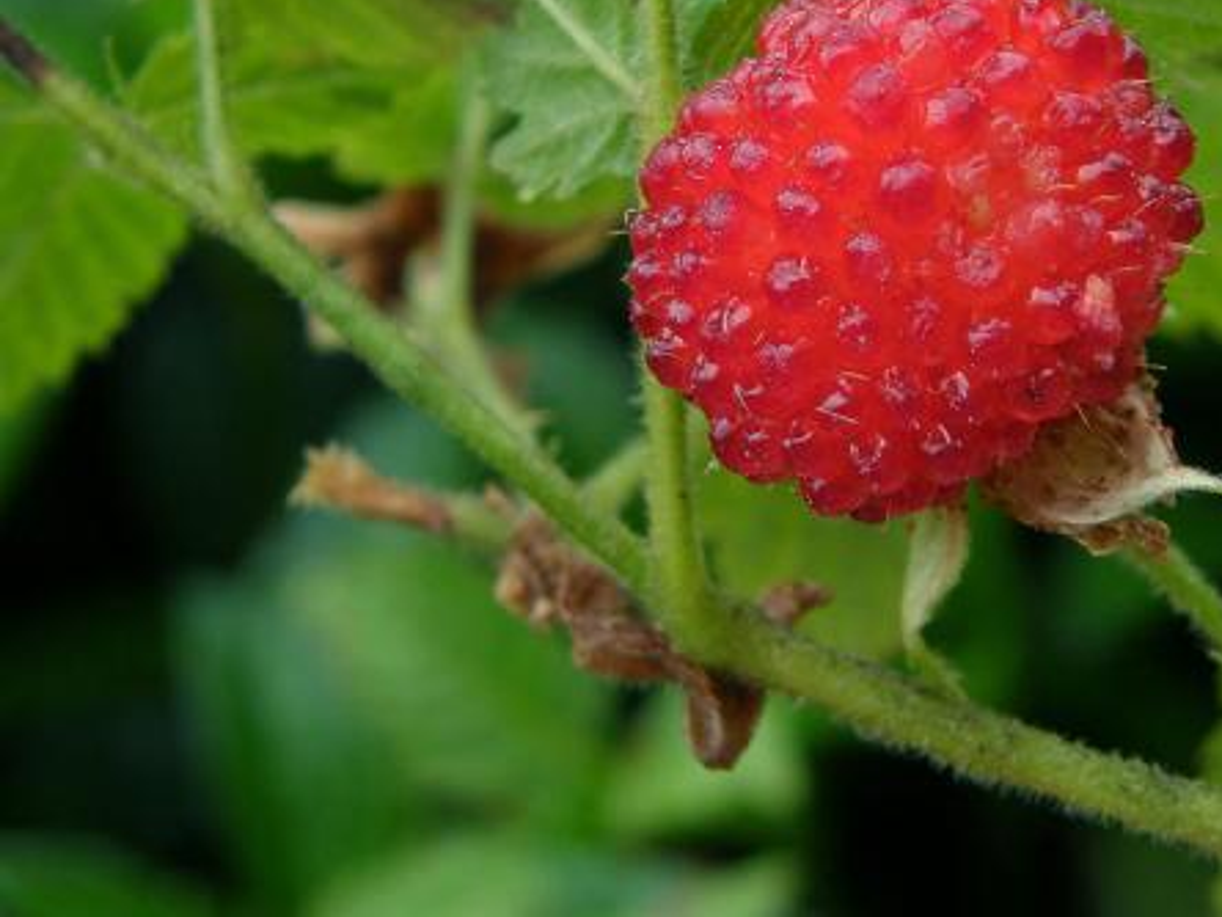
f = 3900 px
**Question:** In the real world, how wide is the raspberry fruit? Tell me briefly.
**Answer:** Approximately 0.8 inches.

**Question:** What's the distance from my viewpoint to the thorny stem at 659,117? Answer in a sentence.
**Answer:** It's 5.8 inches away.

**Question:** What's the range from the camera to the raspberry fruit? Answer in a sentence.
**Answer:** The depth is 5.3 inches.

